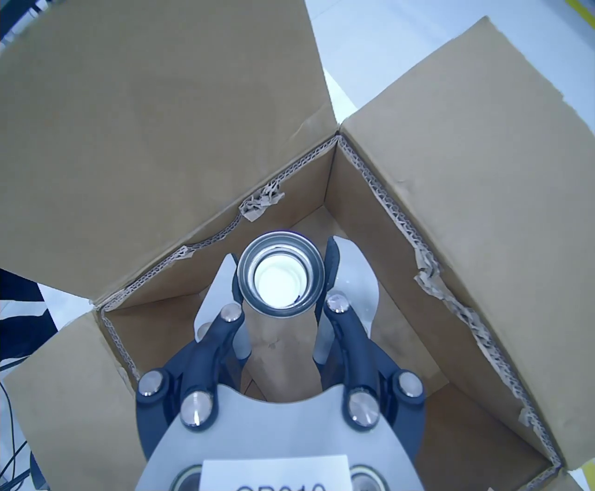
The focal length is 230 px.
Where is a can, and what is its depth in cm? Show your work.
Location: (281, 266)
Edges: (237, 274), (324, 274)
Apparent span = 324 - 237 = 87 px
Physical span ≈ 4.0 cm
Depth = focal length · physical span / apparent span = 230 · 4.0 / 87 = 10.6 cm
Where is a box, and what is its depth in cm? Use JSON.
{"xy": [164, 135], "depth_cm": 11.2}
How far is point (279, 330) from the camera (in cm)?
29.9
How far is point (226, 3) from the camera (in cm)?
8.6
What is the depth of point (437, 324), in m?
0.194
